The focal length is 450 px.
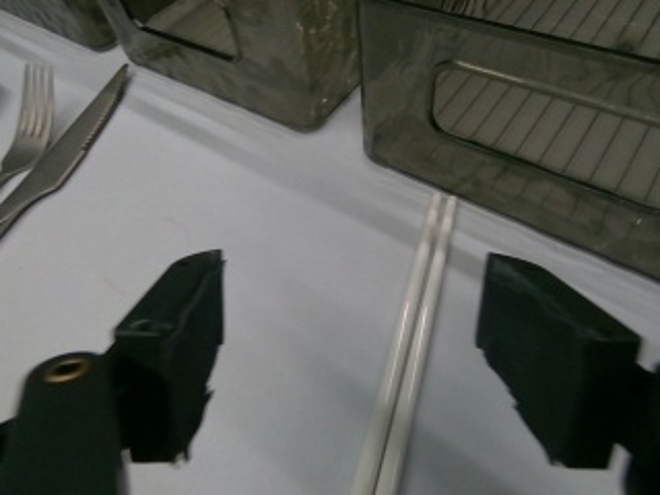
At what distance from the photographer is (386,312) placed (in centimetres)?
16.4

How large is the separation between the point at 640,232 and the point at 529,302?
0.09m

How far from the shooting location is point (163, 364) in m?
0.06

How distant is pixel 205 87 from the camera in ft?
0.80

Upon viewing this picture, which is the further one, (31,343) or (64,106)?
(64,106)

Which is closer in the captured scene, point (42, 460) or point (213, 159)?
point (42, 460)

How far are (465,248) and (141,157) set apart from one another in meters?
0.16

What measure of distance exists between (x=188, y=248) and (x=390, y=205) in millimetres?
88

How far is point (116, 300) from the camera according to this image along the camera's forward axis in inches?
7.03

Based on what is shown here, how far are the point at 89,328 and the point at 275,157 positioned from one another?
110 millimetres

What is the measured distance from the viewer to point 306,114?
21.1cm

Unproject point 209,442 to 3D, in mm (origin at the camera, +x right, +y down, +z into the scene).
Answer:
(-40, 64, 145)

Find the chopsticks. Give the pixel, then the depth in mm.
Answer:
(411, 341), 157 mm

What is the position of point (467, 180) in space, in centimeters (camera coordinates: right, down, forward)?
(5.3, -2.6, 17.7)

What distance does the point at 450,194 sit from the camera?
190 millimetres

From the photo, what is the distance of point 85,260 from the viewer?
191mm

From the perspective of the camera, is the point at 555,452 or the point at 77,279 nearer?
the point at 555,452

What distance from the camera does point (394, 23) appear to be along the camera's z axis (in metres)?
0.15
